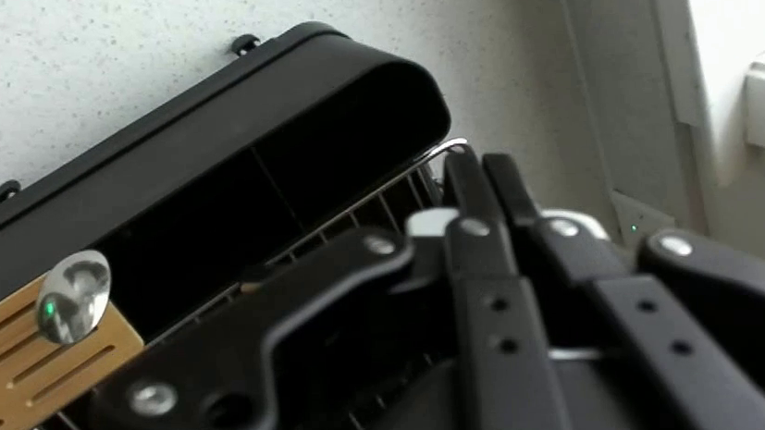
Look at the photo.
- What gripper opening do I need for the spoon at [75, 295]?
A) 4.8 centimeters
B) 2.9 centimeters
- B) 2.9 centimeters
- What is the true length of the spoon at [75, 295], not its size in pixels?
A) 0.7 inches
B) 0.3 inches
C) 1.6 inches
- C) 1.6 inches
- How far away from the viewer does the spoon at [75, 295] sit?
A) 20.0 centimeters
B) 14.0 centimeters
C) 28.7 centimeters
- C) 28.7 centimeters
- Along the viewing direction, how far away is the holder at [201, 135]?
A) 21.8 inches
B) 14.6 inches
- B) 14.6 inches
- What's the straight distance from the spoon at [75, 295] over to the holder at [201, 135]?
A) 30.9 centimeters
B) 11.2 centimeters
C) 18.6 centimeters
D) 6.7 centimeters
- B) 11.2 centimeters
